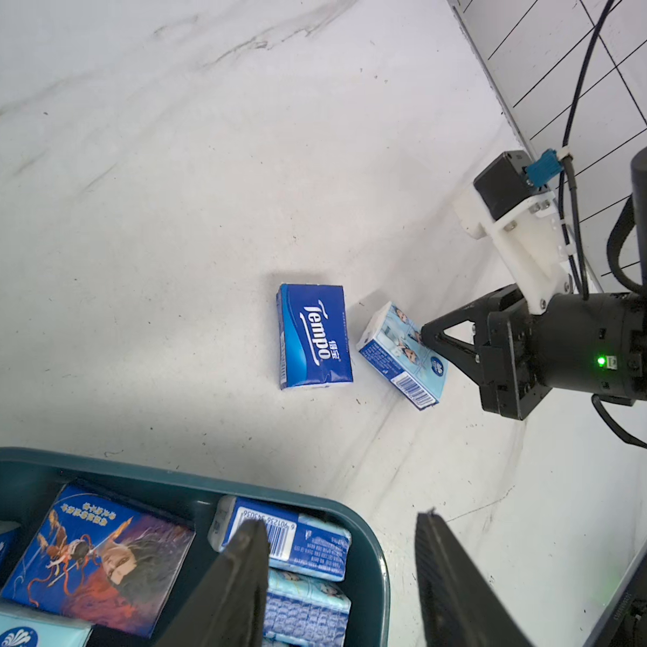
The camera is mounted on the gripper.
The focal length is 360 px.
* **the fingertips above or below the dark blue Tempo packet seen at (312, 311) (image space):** below
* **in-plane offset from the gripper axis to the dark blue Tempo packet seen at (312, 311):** 1.4 cm left; 2.5 cm down
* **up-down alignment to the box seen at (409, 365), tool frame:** 6.7 cm down
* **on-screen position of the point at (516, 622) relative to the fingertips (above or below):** below
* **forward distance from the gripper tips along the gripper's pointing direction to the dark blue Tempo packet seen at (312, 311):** 18.1 cm
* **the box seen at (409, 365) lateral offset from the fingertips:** 6.1 cm right
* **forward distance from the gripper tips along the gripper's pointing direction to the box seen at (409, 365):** 17.8 cm
